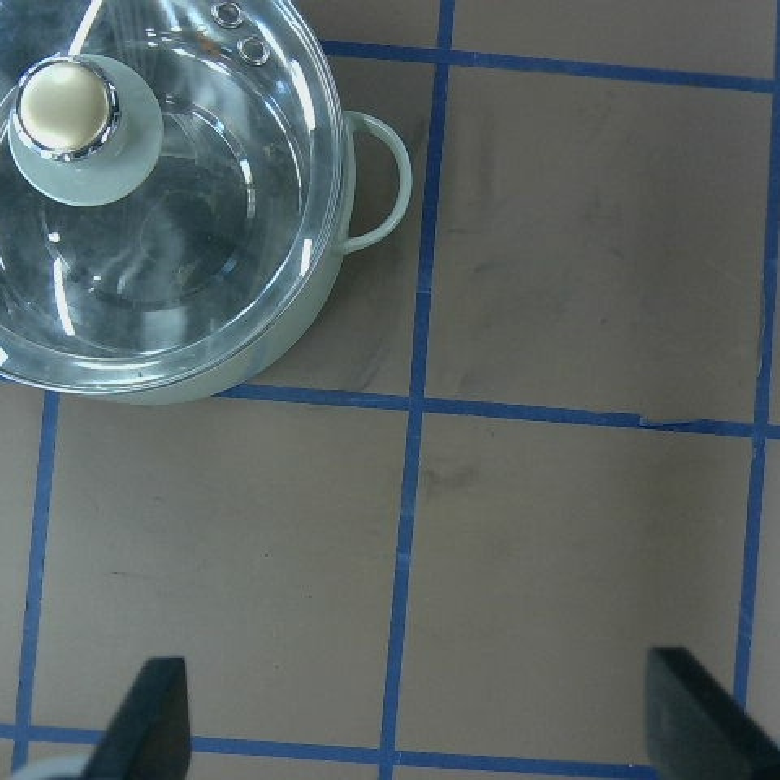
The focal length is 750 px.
Prompt: which direction should the robot hand go, and how much, to face the lid located at (99, 179) straight on
Options: right: 12.7 cm; down: 13.6 cm | right: 12.7 cm; up: 13.6 cm | left: 12.7 cm; up: 13.6 cm | left: 12.7 cm; down: 13.6 cm
Response: left: 12.7 cm; up: 13.6 cm

Prompt: Along the approach axis only, how far from the fingertips to the lid located at (99, 179)?
Options: 19.1 cm | 71.5 cm | 37.0 cm
Response: 19.1 cm

